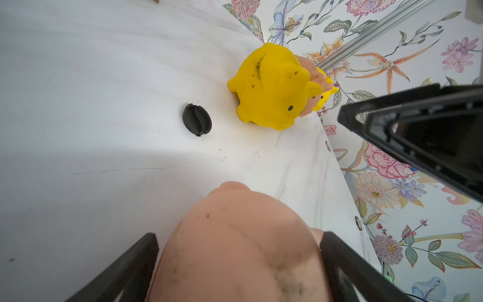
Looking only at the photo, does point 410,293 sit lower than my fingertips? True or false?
true
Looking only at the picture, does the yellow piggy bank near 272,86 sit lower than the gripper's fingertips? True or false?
false
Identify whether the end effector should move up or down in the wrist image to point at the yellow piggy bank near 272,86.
up
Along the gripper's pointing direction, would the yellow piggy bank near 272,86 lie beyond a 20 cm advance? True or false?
false
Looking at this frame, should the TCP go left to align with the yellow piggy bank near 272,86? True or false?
false
